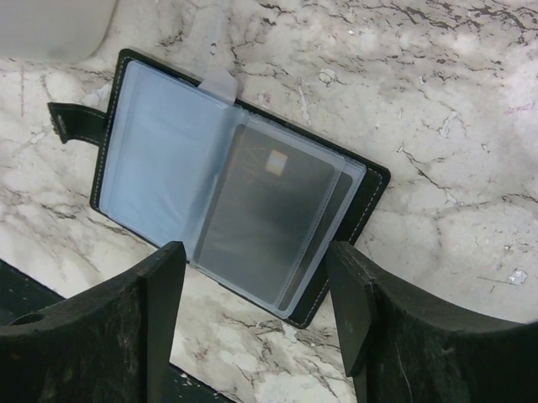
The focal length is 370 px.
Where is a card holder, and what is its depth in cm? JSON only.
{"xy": [219, 180], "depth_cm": 19.3}
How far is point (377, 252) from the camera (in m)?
0.187
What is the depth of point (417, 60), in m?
0.158
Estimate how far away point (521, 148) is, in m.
0.155
